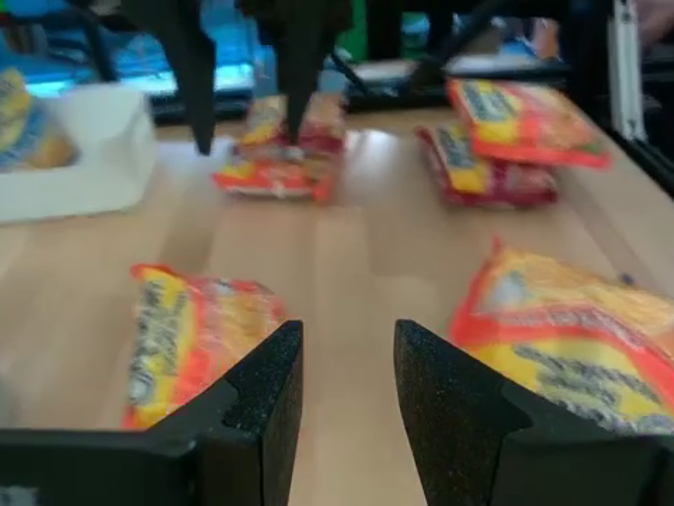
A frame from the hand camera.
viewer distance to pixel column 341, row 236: 0.408m
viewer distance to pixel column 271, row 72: 0.628m
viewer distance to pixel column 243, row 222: 0.430m
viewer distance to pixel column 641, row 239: 0.395m
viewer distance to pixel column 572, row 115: 0.406m
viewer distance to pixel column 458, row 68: 0.648m
